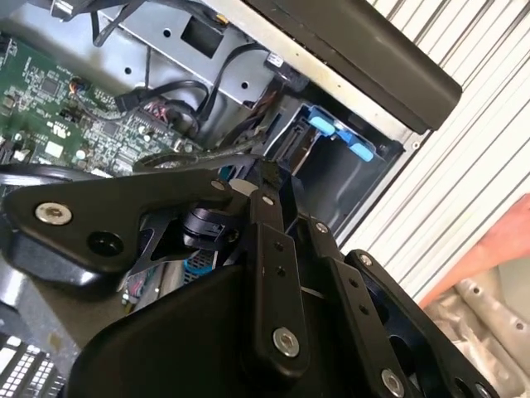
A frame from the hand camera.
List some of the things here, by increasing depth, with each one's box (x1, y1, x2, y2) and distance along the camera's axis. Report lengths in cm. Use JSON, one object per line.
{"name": "black cable", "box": [0, 164, 101, 186], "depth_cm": 18.2}
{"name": "black cable", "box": [90, 12, 100, 43], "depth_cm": 18.8}
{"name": "black cable", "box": [197, 43, 267, 123], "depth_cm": 24.2}
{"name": "black cable", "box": [219, 114, 264, 148], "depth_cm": 25.0}
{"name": "black cable", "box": [114, 80, 209, 112], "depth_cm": 27.9}
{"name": "green circuit board", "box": [0, 33, 198, 176], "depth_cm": 29.6}
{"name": "black cable", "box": [163, 100, 200, 134], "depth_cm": 30.2}

